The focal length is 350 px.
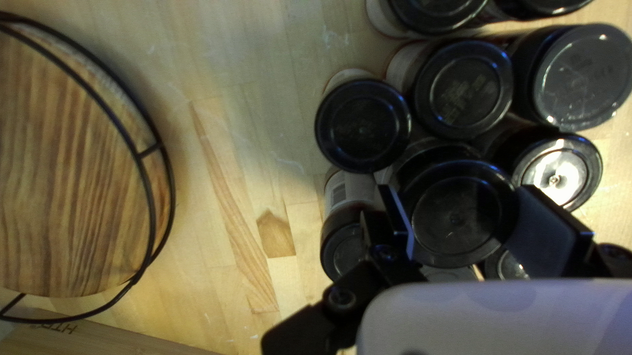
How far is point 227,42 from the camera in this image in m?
0.25

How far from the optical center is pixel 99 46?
25.2 cm

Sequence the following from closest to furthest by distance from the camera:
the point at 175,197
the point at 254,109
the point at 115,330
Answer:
the point at 254,109 < the point at 175,197 < the point at 115,330

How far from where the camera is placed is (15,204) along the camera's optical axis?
0.904 feet

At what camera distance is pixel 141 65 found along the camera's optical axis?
0.840ft

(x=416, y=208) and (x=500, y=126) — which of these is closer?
(x=416, y=208)

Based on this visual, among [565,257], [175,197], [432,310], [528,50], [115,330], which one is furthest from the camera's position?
[115,330]

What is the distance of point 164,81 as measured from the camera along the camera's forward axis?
260mm

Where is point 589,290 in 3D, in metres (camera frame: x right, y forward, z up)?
(0.063, 0.079, -0.025)

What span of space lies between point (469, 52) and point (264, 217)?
0.21 m

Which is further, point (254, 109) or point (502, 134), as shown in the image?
point (254, 109)

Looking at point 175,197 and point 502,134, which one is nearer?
point 502,134

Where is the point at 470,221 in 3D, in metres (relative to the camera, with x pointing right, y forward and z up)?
(0.069, 0.152, -0.016)

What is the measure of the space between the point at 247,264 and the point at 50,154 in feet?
0.58

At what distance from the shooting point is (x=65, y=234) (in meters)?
0.28

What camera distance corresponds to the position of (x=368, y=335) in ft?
0.24

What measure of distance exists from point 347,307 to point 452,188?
0.08 m

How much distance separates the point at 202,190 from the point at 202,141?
4.2cm

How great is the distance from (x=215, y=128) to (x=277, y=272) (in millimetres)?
141

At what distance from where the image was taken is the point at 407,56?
18.8 centimetres

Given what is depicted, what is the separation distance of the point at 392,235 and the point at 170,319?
0.31 meters

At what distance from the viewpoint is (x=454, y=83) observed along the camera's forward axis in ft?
0.48

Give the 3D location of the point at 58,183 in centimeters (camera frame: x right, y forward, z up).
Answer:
(-19.8, 26.7, 0.0)
